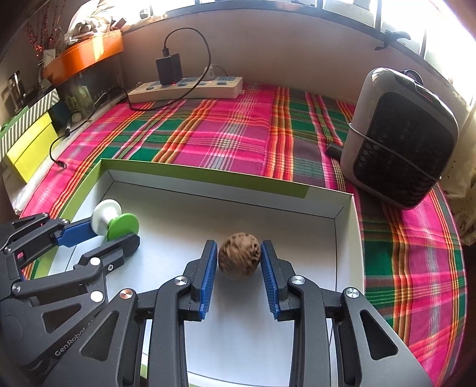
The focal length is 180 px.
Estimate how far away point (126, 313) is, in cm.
5.3
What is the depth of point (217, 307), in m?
0.108
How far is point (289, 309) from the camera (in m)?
0.065
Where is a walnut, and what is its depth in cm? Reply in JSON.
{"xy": [239, 260], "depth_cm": 10.5}
